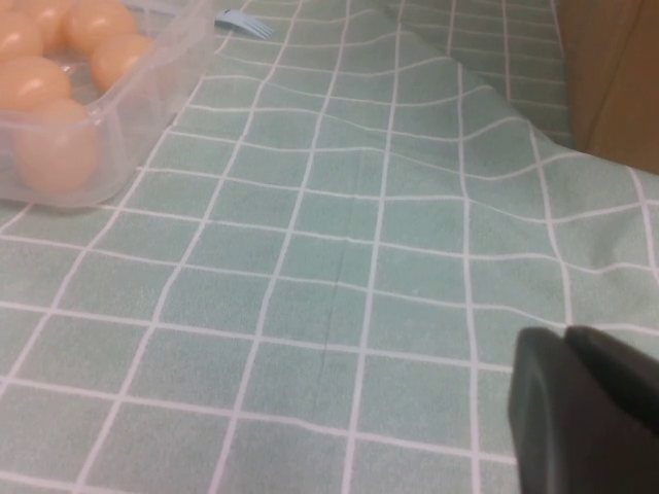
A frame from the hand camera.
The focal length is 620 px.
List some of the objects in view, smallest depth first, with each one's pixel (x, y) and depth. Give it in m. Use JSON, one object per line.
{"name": "brown egg", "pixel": [61, 155], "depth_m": 0.301}
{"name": "clear plastic container", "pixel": [127, 120], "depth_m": 0.327}
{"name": "brown cardboard box", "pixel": [613, 58], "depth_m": 0.341}
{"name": "brown egg", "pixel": [26, 82], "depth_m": 0.351}
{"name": "brown egg", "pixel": [115, 56], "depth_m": 0.380}
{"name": "brown egg", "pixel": [90, 23], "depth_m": 0.415}
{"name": "light blue plastic fork", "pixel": [250, 24], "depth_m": 0.495}

